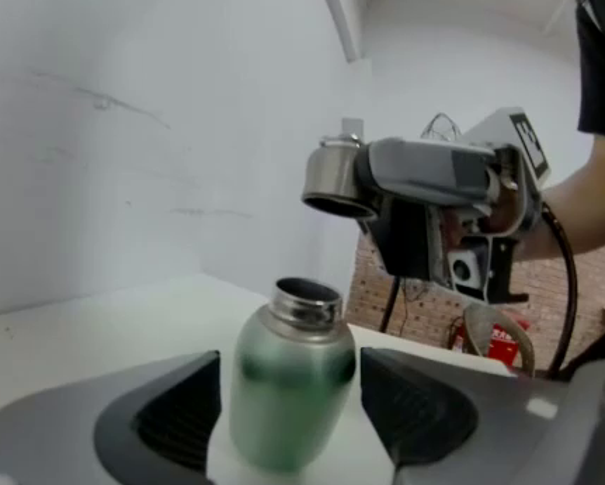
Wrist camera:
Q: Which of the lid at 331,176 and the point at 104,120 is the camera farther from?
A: the point at 104,120
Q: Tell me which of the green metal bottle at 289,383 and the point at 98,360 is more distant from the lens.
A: the point at 98,360
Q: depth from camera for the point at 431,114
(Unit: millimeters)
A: around 1242 mm
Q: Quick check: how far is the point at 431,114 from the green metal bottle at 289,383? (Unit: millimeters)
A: around 1748 mm
